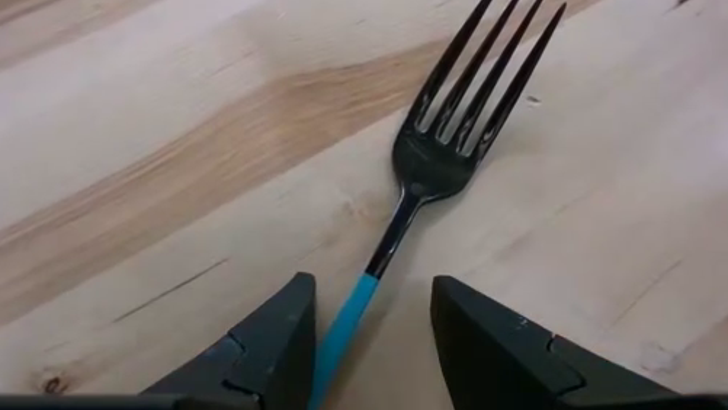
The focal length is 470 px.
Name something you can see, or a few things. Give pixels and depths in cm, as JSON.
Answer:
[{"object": "teal-handled fork", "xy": [442, 154], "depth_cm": 10.6}]

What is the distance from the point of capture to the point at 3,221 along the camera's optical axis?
94 mm

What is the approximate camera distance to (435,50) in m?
0.114

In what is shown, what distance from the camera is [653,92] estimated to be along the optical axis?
124mm

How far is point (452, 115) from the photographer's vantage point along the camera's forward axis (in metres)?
0.110

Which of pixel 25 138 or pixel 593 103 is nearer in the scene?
pixel 25 138

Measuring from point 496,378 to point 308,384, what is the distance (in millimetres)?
36

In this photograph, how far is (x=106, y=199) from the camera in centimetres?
9.8

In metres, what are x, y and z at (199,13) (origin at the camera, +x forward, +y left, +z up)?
(0.108, 0.038, 0.045)

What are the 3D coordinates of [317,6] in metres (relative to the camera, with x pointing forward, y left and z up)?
(0.113, 0.011, 0.047)

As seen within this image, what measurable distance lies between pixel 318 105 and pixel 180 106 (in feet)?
0.101

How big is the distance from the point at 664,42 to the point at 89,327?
0.154 meters

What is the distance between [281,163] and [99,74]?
0.045 metres

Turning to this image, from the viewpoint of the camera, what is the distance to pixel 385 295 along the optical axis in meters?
0.101

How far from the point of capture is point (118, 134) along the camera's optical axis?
100 mm

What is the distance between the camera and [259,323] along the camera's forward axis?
7.7cm

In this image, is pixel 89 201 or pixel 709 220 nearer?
pixel 89 201
